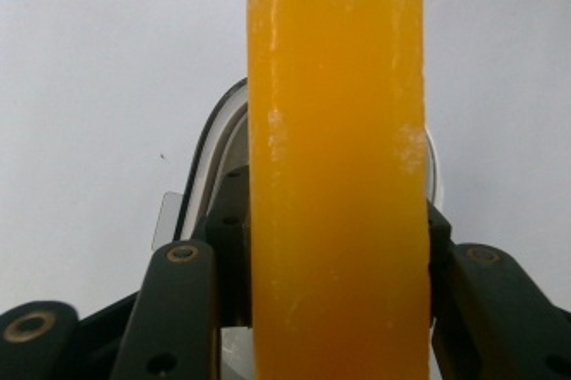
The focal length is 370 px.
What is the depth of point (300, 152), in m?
0.071
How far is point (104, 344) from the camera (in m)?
0.069
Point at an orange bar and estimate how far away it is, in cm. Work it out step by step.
Location: (336, 81)
Opposite edges: (252, 207), (424, 204)
Size in the image = √((424 - 252)² + (207 - 204)²) = 172 px
Actual size ≈ 3.4 cm
Depth = focal length × actual size / size in the image = 370 × 3.4 / 172 = 7.3 cm
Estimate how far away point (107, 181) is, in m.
0.192
